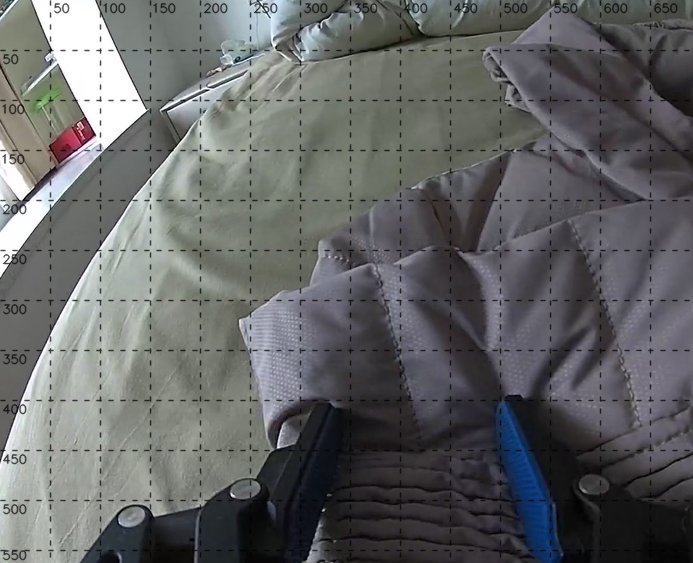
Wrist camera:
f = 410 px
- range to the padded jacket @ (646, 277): 9.7 centimeters
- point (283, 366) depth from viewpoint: 12.8 centimeters
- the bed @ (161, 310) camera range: 24.0 centimeters
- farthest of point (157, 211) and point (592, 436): point (157, 211)
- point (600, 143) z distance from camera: 15.1 centimeters
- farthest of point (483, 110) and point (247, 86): point (247, 86)
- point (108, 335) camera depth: 25.1 centimeters
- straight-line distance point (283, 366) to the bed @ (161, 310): 14.9 centimeters
